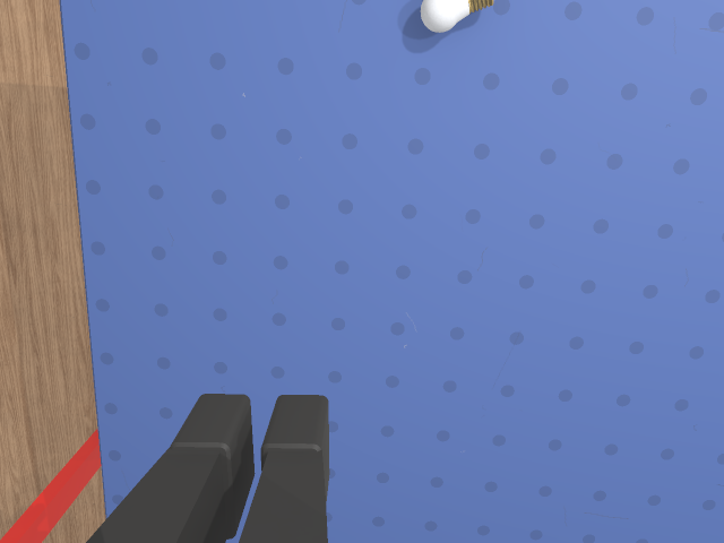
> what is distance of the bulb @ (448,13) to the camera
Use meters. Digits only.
0.252
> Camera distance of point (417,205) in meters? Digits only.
0.299
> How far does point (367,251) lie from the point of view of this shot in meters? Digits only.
0.308
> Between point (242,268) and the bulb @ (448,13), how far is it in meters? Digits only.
0.173
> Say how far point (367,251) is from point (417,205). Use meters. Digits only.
0.039
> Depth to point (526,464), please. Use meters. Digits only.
0.347
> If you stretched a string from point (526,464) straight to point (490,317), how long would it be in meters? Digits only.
0.106
